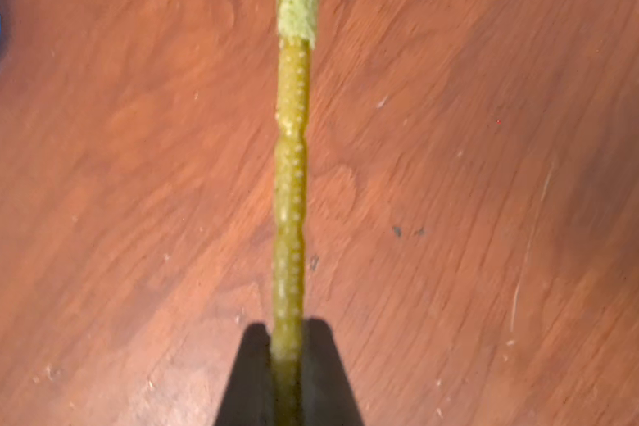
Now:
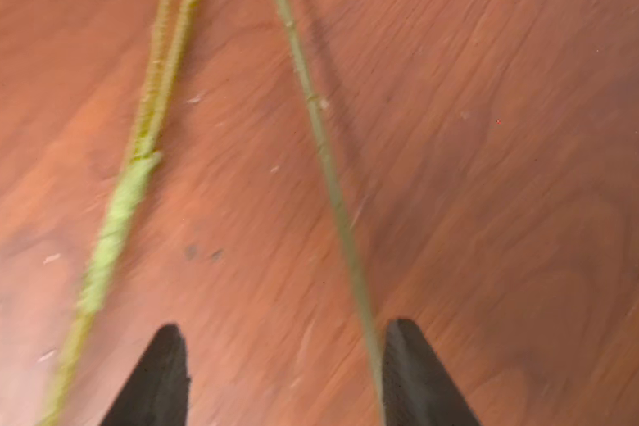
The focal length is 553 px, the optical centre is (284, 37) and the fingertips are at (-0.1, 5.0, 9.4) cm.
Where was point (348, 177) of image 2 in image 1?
[531, 153]
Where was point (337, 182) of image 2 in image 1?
[521, 159]
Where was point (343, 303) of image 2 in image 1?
[546, 268]
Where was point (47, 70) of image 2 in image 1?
[263, 97]
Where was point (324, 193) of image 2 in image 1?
[510, 170]
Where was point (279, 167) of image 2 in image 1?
[464, 151]
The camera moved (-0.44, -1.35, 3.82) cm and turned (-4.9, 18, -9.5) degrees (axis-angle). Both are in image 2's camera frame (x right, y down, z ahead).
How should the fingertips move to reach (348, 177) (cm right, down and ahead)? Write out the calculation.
Match in image 1: (531, 153)
Lens distortion: small
Without the rotation = (531, 153) rotated by (4.9, -18, 9.5) degrees = (325, 119)
Disparity in y = 119 − 177 = -58 px
Pixels from centre = 119 − 37 = 82 px
Depth = (focal length × move down − pixels from centre × move ahead) ÷ disparity = (553 × (-1.35) − 82 × 3.82) ÷ (-58) = (-746.55 − 313.24) ÷ (-58) = -1059.79 ÷ (-58) = 18.3 cm
Right of the camera ≈ 2.1 cm
Down from the camera ≈ 4.3 cm
Offset = (right, down, depth) − fingertips = (2.1, 4.3, 18.3) − (-0.1, 5.0, 9.4) = (2.2, -0.7, 8.9) cm
Between the fingers? no
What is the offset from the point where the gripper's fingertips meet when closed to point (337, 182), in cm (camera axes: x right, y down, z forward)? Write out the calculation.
Match in image 1: (521, 159)
Lens distortion: small
Without the rotation = (521, 159) rotated by (4.9, -18, 9.5) degrees = (316, 123)
Disparity in y = 123 − 182 = -59 px
Pixels from centre = 123 − 37 = 86 px
Depth = (focal length × move down − pixels from centre × move ahead) ÷ disparity = (553 × (-1.35) − 86 × 3.82) ÷ (-59) = (-746.55 − 328.52) ÷ (-59) = -1075.07 ÷ (-59) = 18.2 cm
Right of the camera ≈ 1.7 cm
Down from the camera ≈ 4.5 cm
Offset = (right, down, depth) − fingertips = (1.7, 4.5, 18.2) − (-0.1, 5.0, 9.4) = (1.8, -0.5, 8.8) cm
Between the fingers? no
